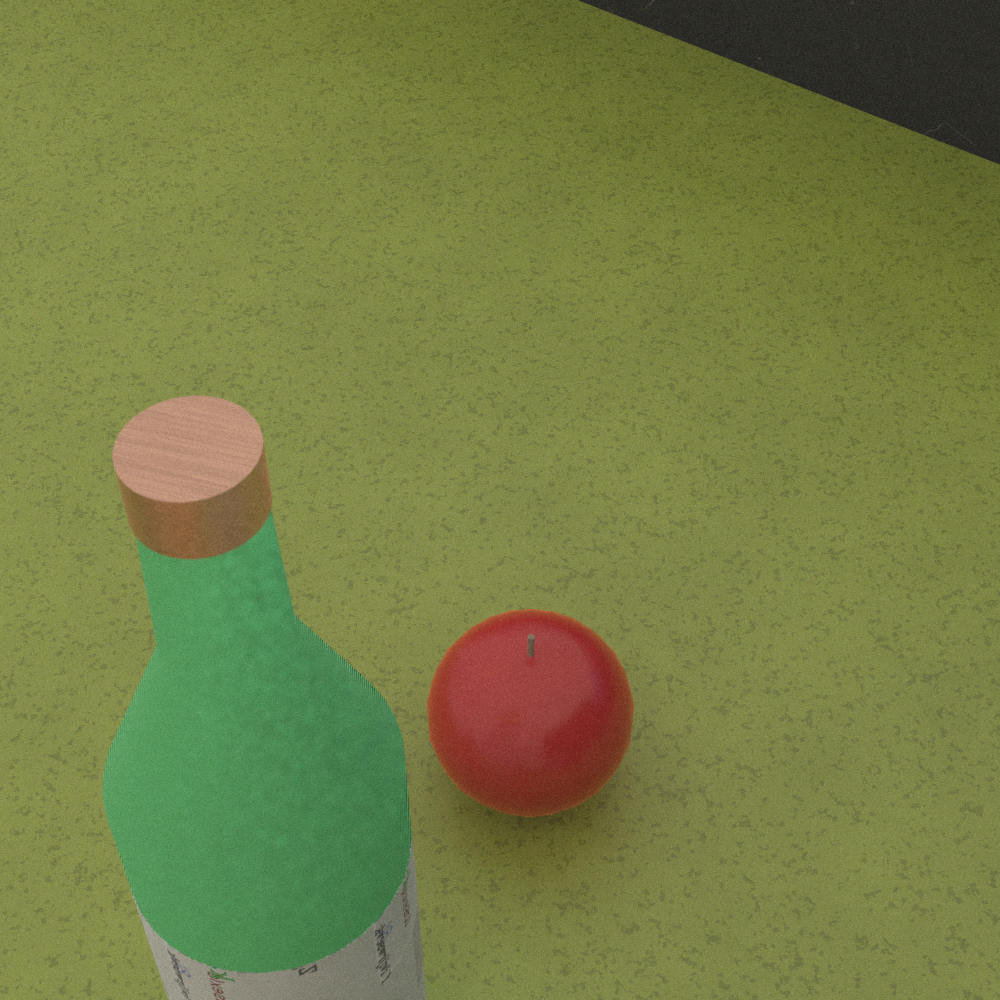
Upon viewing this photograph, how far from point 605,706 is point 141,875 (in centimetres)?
22.2

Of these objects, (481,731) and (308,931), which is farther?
(481,731)

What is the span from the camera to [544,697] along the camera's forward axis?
1.873 feet

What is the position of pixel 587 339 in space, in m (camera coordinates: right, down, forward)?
(0.043, -0.078, 0.798)

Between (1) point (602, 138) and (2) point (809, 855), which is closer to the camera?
(2) point (809, 855)

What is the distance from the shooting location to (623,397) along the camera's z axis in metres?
0.770

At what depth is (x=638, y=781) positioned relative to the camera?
2.057 feet

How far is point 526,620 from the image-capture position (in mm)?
595

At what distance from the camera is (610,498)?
72.7 cm

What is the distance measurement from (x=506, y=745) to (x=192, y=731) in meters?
0.216

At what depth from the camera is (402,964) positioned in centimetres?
45.6

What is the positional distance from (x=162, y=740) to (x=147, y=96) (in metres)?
0.647

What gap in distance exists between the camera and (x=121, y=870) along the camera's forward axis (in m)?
0.602

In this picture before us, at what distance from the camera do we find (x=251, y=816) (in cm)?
37.7

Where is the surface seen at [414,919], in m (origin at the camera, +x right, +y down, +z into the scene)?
(-0.024, 0.118, 0.459)

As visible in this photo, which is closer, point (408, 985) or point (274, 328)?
point (408, 985)

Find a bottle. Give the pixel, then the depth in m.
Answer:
(250, 746), 0.370 m

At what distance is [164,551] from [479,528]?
15.33 inches
